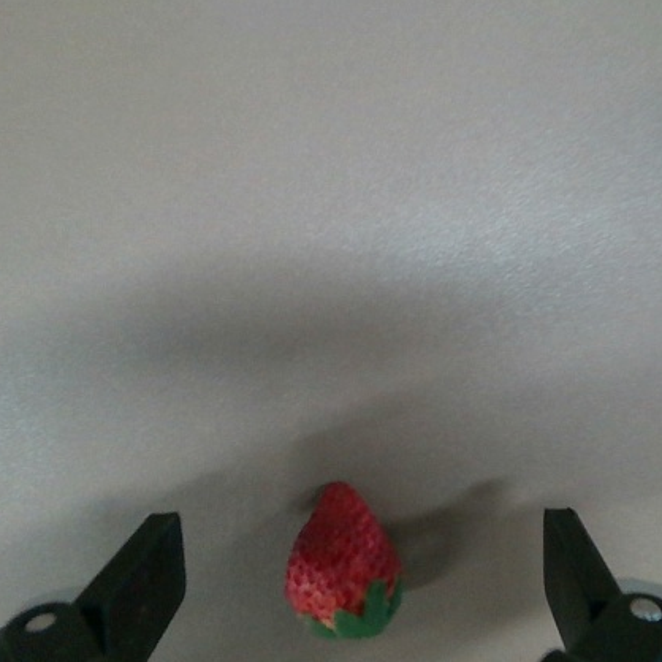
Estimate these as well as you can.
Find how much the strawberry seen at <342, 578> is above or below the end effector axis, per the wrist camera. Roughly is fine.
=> down: 11 millimetres
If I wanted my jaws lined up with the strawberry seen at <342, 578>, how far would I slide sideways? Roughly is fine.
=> left: 5 millimetres
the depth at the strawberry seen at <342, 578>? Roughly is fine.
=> about 156 millimetres
